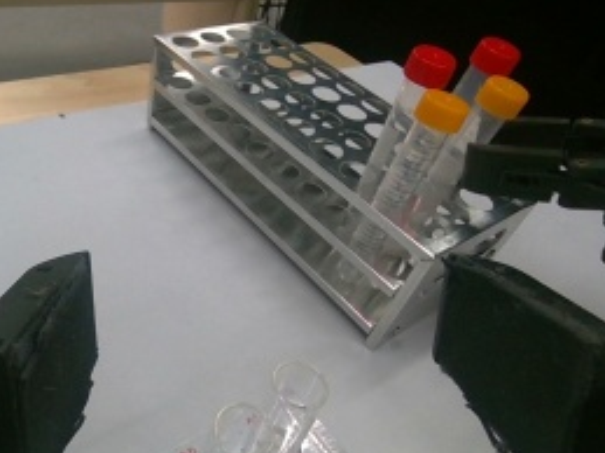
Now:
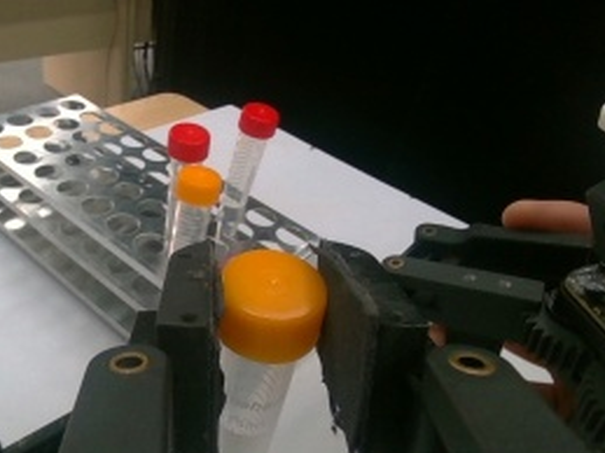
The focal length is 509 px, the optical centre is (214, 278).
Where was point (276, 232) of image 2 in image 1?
hidden
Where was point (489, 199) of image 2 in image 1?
out of view
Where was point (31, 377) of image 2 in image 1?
[207, 287]
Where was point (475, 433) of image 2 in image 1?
on the gripper
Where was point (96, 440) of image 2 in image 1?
on the gripper
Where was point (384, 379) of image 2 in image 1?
on the gripper
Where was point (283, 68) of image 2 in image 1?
[422, 38]
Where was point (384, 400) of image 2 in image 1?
on the gripper
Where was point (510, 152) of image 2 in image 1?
out of view
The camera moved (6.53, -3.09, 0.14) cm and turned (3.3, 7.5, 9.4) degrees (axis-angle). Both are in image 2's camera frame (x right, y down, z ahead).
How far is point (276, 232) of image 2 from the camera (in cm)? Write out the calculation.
Same point in image 1: hidden, so can't triangulate
Depth by eye ≈ 30.3 cm
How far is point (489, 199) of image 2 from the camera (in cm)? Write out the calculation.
Same point in image 1: out of view, so can't triangulate
Depth by eye ≈ 102.7 cm
